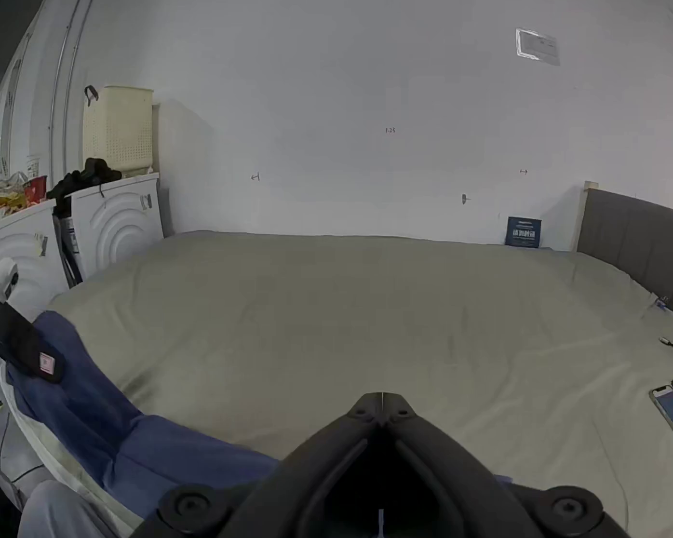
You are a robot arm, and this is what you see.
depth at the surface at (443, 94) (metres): 0.95
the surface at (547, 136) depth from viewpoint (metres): 0.87
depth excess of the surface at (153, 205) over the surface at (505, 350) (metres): 0.89
